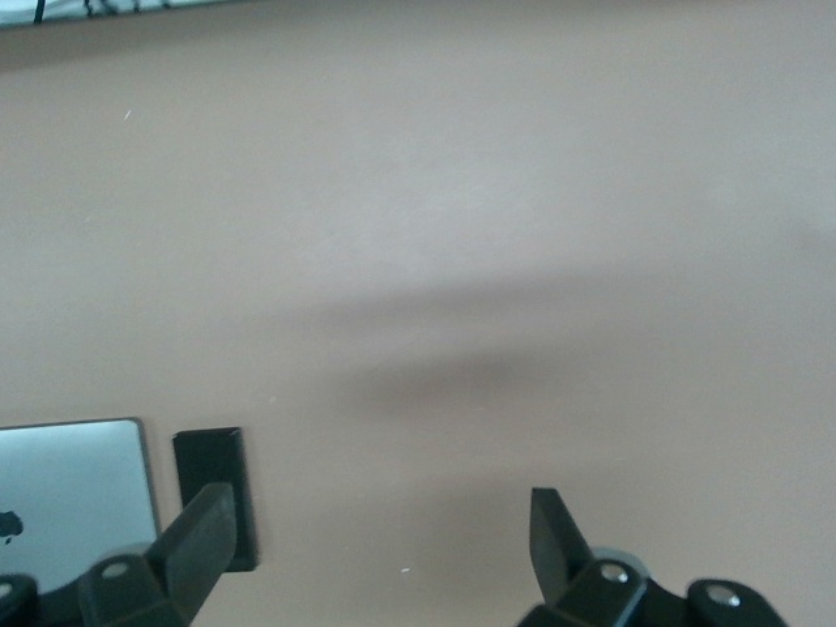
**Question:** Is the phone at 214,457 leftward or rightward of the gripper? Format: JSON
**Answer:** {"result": "left"}

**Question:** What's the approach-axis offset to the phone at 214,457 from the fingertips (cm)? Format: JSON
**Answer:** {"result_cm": 35.0}

